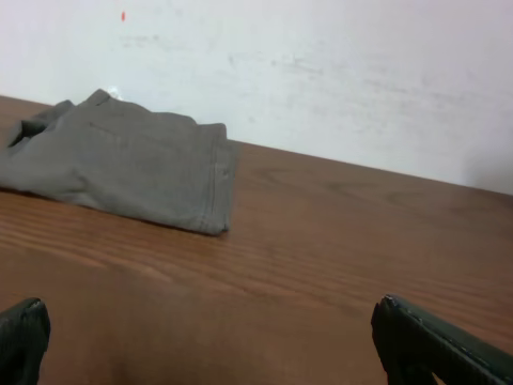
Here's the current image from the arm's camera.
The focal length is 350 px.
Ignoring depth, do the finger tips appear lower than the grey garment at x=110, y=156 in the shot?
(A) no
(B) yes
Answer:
B
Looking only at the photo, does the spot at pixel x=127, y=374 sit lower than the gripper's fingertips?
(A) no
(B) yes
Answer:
B
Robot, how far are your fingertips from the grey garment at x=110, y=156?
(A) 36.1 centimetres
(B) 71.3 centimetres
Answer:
A
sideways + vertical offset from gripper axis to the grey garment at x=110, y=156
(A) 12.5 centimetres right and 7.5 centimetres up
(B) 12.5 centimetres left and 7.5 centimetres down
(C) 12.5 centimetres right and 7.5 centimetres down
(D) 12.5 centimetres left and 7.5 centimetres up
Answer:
B
